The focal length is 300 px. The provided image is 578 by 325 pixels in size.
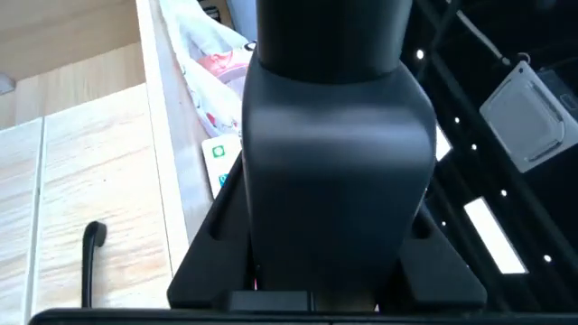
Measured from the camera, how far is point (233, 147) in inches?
17.14

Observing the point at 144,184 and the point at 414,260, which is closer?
the point at 414,260

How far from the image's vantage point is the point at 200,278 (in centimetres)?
7.0

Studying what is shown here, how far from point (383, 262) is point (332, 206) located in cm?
2.4

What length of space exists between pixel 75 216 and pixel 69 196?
0.026 m

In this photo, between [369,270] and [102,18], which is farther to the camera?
[102,18]

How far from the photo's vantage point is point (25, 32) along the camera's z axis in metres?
0.984

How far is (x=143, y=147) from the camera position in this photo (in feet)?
1.054

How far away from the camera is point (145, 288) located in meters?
0.257

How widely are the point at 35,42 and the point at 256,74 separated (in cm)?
134.0

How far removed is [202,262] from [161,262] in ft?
0.725

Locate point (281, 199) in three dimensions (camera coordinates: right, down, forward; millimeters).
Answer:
(-1, 7, 60)

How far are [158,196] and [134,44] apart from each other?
1061 mm

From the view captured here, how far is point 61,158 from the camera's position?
1.091 ft

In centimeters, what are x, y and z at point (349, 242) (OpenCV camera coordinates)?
(1.4, 1.8, 6.7)

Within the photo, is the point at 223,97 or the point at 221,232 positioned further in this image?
the point at 223,97

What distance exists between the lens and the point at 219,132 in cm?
52.5

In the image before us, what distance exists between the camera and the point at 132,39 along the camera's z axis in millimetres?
1108

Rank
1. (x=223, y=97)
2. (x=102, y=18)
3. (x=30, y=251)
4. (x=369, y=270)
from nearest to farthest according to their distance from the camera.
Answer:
(x=369, y=270), (x=30, y=251), (x=223, y=97), (x=102, y=18)

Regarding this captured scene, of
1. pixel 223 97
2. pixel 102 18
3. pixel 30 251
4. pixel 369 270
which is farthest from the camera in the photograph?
pixel 102 18

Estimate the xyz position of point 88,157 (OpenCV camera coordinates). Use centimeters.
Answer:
(-21.9, -0.6, 32.7)

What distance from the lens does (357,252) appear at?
69 millimetres

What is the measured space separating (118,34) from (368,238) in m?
1.295
